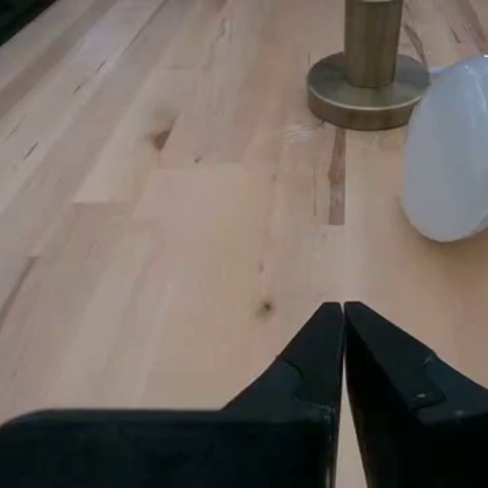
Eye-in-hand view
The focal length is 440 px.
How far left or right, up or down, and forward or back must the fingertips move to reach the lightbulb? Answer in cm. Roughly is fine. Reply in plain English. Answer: Approximately 7 cm to the right, 2 cm up and 11 cm forward.
